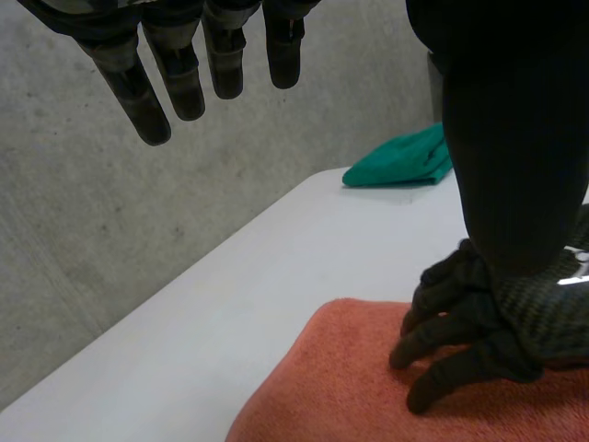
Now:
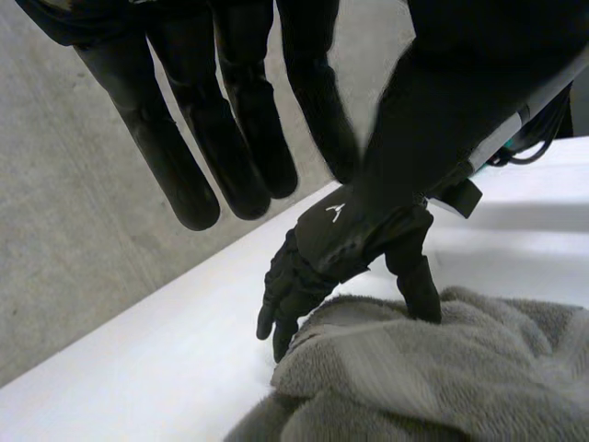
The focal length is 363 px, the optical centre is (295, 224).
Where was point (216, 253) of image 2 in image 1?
[172, 281]
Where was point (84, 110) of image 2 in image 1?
out of view
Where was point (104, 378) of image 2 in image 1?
out of view
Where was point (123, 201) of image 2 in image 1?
[52, 228]
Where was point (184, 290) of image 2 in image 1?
[139, 331]
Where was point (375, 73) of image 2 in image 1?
[326, 75]
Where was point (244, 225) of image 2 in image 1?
[203, 243]
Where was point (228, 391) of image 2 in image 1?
out of view
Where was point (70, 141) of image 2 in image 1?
out of view
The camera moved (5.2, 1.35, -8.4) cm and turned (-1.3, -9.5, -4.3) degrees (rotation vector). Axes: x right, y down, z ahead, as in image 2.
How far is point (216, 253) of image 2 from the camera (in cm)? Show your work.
Same point in image 1: (172, 281)
Lens distortion: small
With the camera's turn undone = (172, 281) rotated by (1.3, 9.5, 4.3) degrees = (233, 264)
Parallax in x = 233 − 216 = 17 px
Pixels from centre = 233 − 295 = -62 px
Depth = (focal length × move right − pixels from centre × move ahead) / parallax = (363 × 5.2 − (-62) × (-8.4)) / 17 = (1887.6 − 520.8) / 17 = 1366.8 / 17 = 80.4 cm
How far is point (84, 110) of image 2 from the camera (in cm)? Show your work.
Same point in image 1: out of view, so can't triangulate
Depth by eye ≈ 65.2 cm
